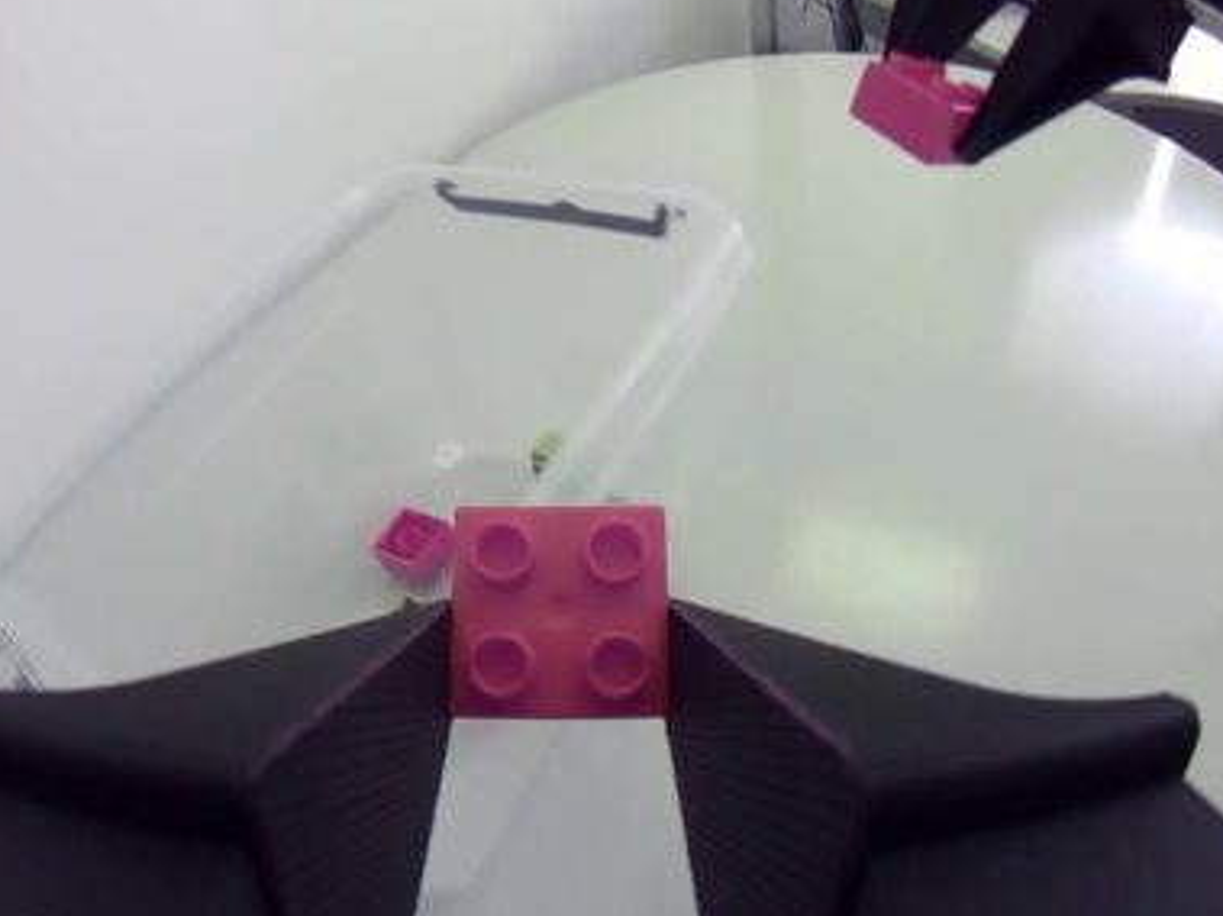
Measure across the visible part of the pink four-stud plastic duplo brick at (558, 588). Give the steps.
Physical size ≈ 3.0 cm
Edges: (558, 507), (558, 717)
Size in the image = 717 − 507 = 210 px
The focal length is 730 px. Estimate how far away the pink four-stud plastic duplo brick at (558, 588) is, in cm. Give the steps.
Depth = focal length × physical size ÷ size in the image = 730 × 3.0 ÷ 210 = 10.4 cm
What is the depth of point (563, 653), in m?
0.098
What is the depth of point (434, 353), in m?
0.396
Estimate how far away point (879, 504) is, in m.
0.365
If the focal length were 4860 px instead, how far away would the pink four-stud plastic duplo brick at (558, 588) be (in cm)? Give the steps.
Depth = focal length × physical size ÷ size in the image = 4860 × 3.0 ÷ 210 = 69.4 cm
